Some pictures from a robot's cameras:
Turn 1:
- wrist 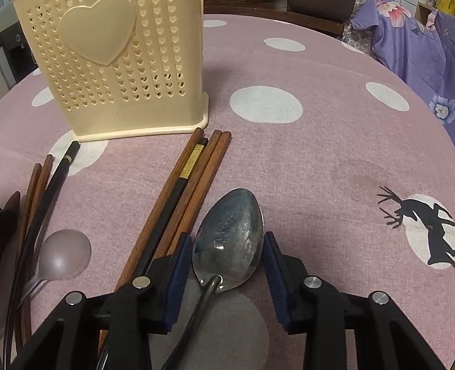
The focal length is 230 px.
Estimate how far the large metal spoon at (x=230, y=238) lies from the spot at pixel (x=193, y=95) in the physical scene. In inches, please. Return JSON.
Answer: {"value_in": 4.4}
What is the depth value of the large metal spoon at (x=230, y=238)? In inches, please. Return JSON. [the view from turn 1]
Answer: {"value_in": 4.3}
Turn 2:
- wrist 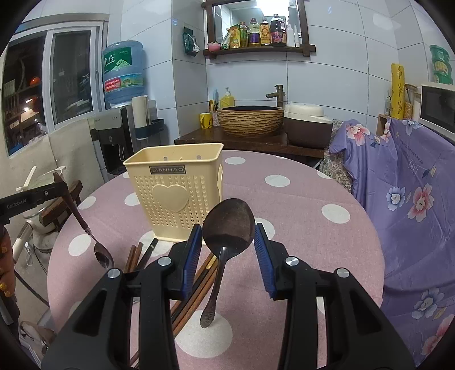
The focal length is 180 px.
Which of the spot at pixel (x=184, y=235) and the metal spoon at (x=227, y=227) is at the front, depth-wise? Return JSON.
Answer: {"value": "metal spoon at (x=227, y=227)"}
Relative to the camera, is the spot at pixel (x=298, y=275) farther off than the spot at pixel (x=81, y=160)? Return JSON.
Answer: {"value": false}
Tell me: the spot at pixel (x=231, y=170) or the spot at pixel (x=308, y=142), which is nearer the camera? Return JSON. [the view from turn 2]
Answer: {"value": "spot at pixel (x=231, y=170)"}
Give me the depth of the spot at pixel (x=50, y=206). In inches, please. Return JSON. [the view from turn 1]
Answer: {"value_in": 5.6}
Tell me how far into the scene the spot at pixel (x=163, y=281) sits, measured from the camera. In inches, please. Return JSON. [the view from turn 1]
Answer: {"value_in": 3.1}
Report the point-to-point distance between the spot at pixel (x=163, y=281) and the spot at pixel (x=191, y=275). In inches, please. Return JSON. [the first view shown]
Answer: {"value_in": 1.6}
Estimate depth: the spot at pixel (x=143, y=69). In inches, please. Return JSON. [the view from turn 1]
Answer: {"value_in": 5.5}
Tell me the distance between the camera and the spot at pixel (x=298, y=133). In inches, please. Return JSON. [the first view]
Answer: {"value_in": 7.4}
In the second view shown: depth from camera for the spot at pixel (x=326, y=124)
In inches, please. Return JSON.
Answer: {"value_in": 24.4}
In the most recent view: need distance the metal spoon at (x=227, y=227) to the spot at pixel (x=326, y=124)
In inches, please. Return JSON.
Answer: {"value_in": 27.9}
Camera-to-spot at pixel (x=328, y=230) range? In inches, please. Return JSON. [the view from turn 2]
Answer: {"value_in": 11.4}
